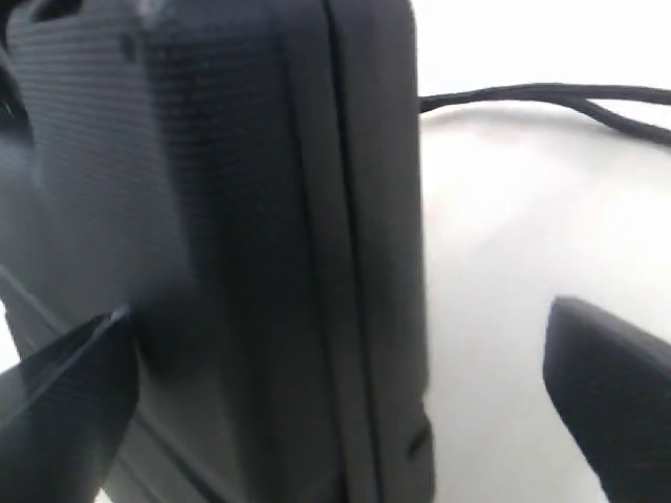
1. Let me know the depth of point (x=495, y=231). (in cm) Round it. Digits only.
26
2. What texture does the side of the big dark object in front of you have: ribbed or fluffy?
ribbed
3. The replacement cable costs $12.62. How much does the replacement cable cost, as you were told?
$12.62
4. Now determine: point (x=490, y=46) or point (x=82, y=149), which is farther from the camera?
point (x=490, y=46)
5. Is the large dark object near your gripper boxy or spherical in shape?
boxy
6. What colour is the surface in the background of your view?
white
